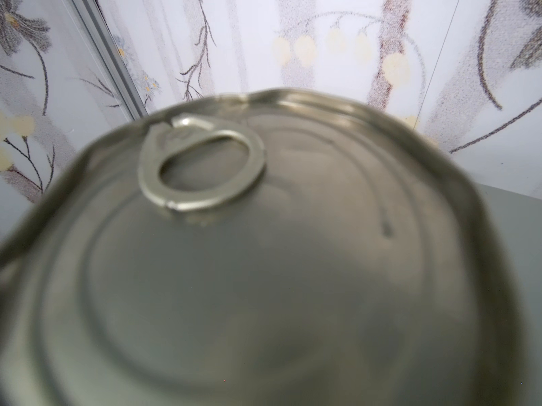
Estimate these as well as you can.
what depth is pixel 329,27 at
0.269m
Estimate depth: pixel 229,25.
0.333m
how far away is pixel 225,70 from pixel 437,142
0.339m
